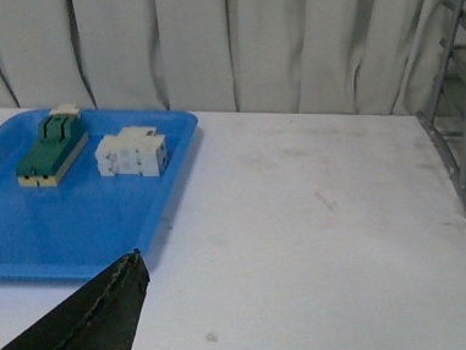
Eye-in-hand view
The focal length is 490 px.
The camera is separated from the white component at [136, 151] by 22.8 inches.
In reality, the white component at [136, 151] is 3.2 inches wide.
